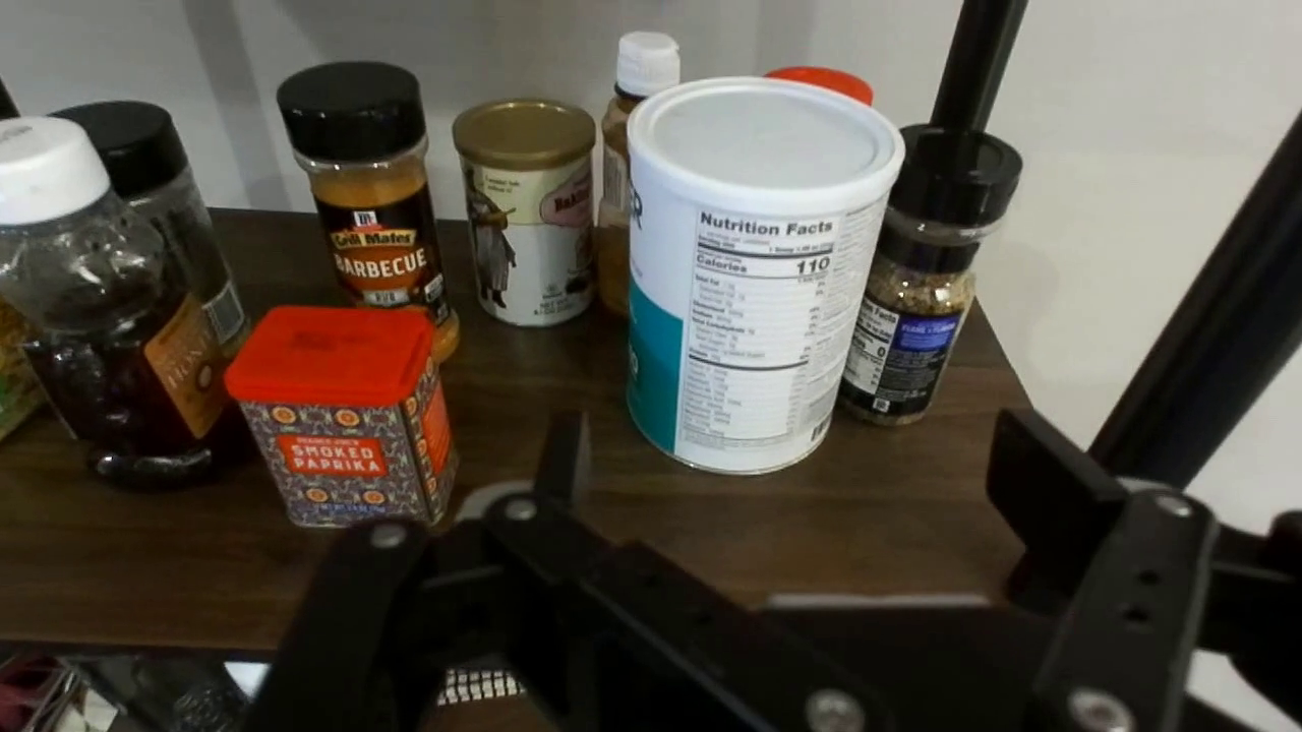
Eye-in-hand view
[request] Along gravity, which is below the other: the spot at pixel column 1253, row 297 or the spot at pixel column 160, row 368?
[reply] It's the spot at pixel column 160, row 368.
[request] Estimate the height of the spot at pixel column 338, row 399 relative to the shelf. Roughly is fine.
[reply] Its height is 8 cm.
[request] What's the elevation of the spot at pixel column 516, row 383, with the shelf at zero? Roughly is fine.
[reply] It's 0 cm up.
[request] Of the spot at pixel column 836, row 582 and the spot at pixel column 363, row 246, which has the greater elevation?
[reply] It's the spot at pixel column 363, row 246.
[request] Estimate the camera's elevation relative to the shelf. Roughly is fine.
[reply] It's 26 cm up.
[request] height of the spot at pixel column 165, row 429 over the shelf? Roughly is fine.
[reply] It's 4 cm up.
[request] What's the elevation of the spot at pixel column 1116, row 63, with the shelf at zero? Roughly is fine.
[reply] It's 9 cm up.
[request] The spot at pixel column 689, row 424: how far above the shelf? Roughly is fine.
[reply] Its height is 3 cm.
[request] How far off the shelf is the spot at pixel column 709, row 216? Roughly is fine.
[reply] It's 13 cm up.
